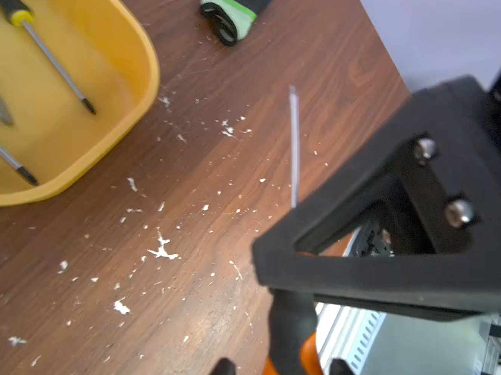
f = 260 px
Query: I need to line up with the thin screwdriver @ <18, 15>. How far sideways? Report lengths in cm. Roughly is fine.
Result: Left by 20 cm
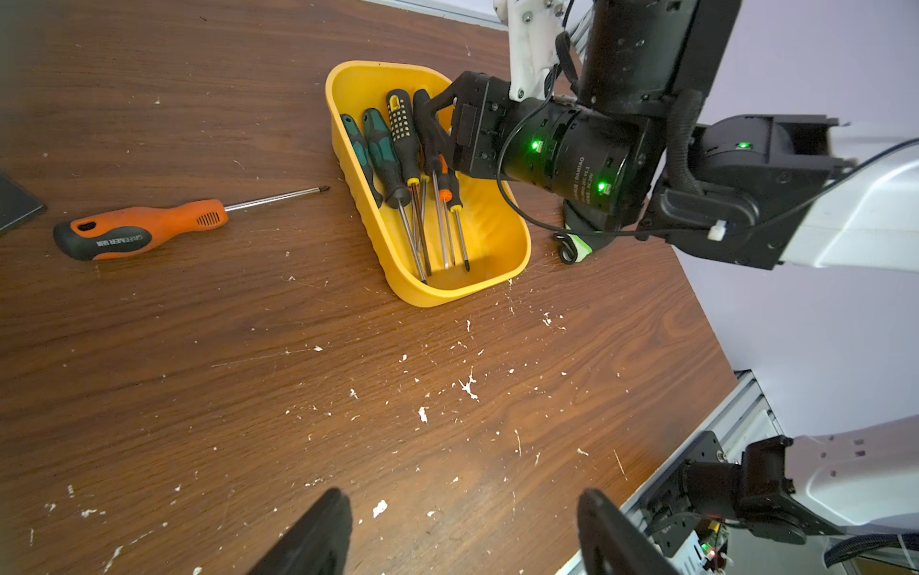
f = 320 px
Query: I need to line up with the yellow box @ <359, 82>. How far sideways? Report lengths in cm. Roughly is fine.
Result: Left by 10 cm
